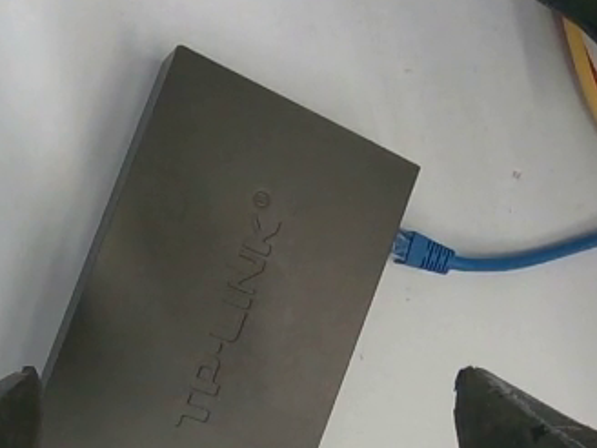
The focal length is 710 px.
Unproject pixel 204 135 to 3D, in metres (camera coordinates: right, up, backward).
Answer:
(-0.031, 0.029, -0.240)

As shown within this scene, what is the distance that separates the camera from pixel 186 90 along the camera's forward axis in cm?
23.8

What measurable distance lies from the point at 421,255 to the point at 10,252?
0.153m

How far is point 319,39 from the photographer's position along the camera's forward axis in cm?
28.3

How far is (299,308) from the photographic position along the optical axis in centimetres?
25.2

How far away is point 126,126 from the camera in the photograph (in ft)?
0.829

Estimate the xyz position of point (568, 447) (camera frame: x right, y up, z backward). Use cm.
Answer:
(3.7, -3.1, -9.8)

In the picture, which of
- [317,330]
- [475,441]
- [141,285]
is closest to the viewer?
[475,441]

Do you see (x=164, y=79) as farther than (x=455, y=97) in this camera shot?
No

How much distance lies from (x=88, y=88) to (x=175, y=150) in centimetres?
4.1

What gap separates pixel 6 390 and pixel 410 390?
0.203 m

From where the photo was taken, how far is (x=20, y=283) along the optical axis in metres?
0.238

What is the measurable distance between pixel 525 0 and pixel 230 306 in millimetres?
189

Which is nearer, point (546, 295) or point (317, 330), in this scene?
point (317, 330)

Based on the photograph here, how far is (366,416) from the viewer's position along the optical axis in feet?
0.948

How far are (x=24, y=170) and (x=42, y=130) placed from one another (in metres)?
0.015

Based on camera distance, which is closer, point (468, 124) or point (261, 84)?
point (261, 84)

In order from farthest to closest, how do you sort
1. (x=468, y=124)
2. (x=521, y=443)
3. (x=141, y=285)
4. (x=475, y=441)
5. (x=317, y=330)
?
(x=468, y=124) → (x=317, y=330) → (x=141, y=285) → (x=475, y=441) → (x=521, y=443)

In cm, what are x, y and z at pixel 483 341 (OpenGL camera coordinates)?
(8.0, -5.1, -31.2)

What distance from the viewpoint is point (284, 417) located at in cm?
24.9

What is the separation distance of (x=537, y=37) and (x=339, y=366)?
17.2cm

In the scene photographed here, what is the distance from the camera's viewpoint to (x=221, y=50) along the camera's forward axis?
26.7 centimetres

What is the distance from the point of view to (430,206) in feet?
0.990
